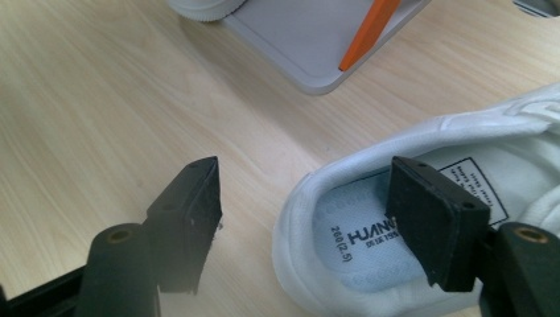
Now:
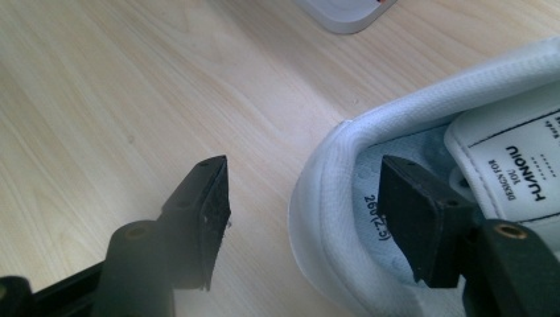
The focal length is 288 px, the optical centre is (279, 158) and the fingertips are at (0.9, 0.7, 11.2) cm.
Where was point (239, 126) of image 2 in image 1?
[232, 171]
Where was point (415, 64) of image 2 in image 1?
[373, 118]
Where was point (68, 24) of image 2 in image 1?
[86, 86]
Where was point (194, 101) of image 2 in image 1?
[194, 150]
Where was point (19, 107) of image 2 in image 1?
[39, 155]
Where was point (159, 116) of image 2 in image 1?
[164, 163]
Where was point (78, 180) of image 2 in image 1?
[92, 220]
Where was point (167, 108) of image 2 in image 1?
[170, 157]
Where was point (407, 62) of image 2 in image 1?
[367, 117]
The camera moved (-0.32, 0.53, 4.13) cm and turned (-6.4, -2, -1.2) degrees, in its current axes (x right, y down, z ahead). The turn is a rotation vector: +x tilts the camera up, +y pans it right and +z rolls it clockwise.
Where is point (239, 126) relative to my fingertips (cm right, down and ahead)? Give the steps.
Match in image 1: (232, 171)
Lens distortion: small, but the point shifts too little to triangulate reliably
Estimated depth ~ 19.8 cm
Right of the camera = (x - centre x) * depth / focal length = (239 - 279) * 19.8 / 288 = -2.8 cm
Down from the camera = (y - centre y) * depth / focal length = (126 - 158) * 19.8 / 288 = -2.2 cm
From the fingertips = (right, down, depth) - fingertips = (-2.8, -2.2, 19.8) - (0.9, 0.7, 11.2) = (-3.7, -2.9, 8.6) cm
Is that point where the fingertips would close? no
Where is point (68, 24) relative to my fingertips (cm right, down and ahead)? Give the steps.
Match in image 1: (86, 86)
Lens distortion: small
Without the rotation = (86, 86) rotated by (6.4, 2, 1.2) degrees = (96, 49)
Parallax in x = 96 - 68 = 28 px
Pixels from centre = 96 - 279 = -183 px
Depth = (focal length * move right - pixels from centre * move ahead) / parallax = (288 * (-0.32) - (-183) * 4.13) / 28 = (-92.16 - (-755.79)) / 28 = 663.63 / 28 = 23.7 cm
Right of the camera ~ -17.6 cm
Down from the camera ~ -11.1 cm
From the fingertips = (right, down, depth) - fingertips = (-17.6, -11.1, 23.7) - (0.9, 0.7, 11.2) = (-18.5, -11.8, 12.5) cm
Is that point where the fingertips would close? no
